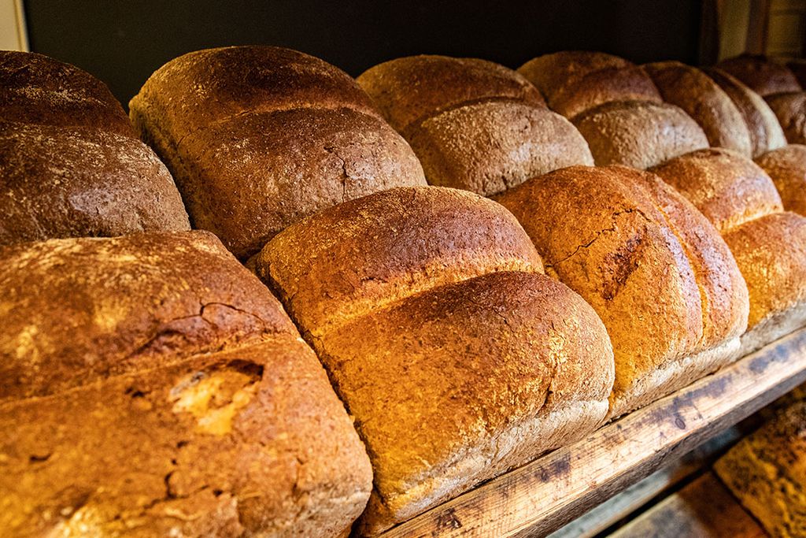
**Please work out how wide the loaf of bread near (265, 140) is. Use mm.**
About 129mm.

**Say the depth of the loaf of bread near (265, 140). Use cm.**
About 48.4cm.

